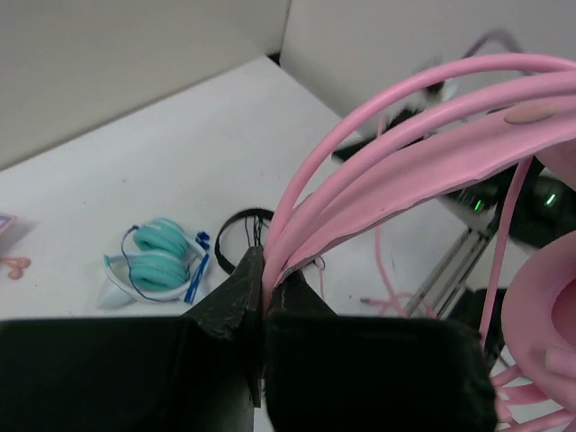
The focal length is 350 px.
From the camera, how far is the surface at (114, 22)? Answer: From the viewpoint of this photo, the surface at (114, 22) is 60.5 cm away.
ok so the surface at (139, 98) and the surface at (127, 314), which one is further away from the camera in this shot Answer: Comparing the surface at (139, 98) with the surface at (127, 314), the object at greater depth is the surface at (139, 98).
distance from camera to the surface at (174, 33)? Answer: From the viewpoint of this photo, the surface at (174, 33) is 71.2 cm away.
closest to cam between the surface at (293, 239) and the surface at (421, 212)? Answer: Looking at the surface at (293, 239) and the surface at (421, 212), what sits nearer the lens is the surface at (293, 239).
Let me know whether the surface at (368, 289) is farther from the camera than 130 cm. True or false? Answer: false
